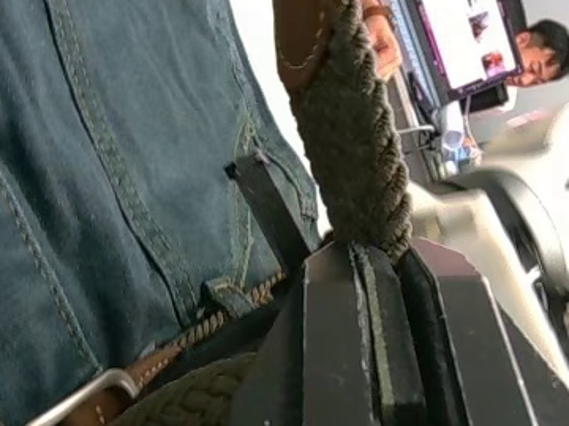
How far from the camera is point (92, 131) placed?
0.21 metres

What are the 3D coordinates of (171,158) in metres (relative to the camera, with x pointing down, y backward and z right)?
(-0.022, -0.259, -0.045)

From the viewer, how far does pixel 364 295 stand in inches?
2.92

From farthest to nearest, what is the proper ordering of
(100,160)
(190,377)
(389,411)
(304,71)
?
(100,160)
(190,377)
(304,71)
(389,411)

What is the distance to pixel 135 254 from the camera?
8.31 inches

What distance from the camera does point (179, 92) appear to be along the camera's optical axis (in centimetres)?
28.5

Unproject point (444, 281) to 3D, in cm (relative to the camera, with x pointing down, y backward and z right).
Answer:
(0.8, -7.2, 1.9)

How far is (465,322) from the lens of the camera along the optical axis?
0.217 feet

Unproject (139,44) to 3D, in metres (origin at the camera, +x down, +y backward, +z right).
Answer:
(-0.069, -0.263, -0.058)

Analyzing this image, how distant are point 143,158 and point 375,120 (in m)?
0.17

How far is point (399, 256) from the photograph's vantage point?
0.08m

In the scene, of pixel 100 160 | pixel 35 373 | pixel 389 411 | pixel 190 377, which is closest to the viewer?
pixel 389 411

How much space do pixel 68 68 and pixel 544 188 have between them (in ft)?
0.51

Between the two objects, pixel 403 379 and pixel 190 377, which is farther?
pixel 190 377

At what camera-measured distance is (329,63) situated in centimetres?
8.2

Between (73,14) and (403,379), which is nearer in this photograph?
(403,379)

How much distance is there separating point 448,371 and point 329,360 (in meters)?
0.01

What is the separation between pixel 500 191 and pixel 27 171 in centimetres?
12.9

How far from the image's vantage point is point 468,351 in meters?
0.06

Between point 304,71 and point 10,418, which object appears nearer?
point 304,71

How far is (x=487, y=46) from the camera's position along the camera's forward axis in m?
1.38

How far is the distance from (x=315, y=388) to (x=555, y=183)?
0.14 m

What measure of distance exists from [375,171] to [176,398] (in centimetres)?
6.3
